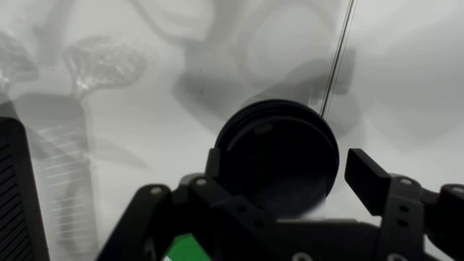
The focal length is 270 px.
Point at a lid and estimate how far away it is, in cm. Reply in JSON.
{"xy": [277, 144], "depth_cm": 15.3}
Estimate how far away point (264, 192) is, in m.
0.159
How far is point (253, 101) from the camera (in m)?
0.250
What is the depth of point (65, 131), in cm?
25.8
